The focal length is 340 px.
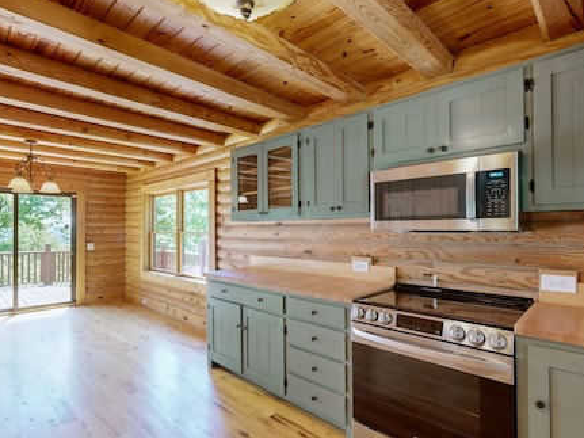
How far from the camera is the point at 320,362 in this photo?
8.01 feet

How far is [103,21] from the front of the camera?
6.15ft

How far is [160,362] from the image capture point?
11.0ft

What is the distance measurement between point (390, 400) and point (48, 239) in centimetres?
622

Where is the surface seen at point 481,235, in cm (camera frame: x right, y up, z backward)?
(122, -11, -253)

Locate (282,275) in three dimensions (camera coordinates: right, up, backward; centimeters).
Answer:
(-12, -53, -319)

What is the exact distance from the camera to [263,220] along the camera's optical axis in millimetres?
3359

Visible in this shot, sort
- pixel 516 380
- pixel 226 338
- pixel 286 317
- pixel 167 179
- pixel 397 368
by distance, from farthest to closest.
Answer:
pixel 167 179
pixel 226 338
pixel 286 317
pixel 397 368
pixel 516 380

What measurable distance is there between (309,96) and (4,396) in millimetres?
3733

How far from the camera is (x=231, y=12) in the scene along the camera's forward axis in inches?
43.6

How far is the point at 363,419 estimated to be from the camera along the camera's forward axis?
2.20 m

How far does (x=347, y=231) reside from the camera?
3180 millimetres

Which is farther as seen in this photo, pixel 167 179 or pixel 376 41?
pixel 167 179

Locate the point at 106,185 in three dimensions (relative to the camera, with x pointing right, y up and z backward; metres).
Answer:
(-3.45, 0.63, -5.86)

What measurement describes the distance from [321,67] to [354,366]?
6.65 ft

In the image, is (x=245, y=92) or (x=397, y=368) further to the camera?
(x=245, y=92)

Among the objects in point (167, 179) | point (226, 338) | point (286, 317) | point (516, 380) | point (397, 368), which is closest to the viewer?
point (516, 380)

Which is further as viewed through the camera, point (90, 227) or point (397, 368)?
point (90, 227)

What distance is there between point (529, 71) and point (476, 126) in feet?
1.11

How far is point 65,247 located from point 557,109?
6736 millimetres

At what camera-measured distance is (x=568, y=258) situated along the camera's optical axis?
2281mm

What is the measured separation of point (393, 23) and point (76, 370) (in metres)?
3.78

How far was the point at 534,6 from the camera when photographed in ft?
6.33
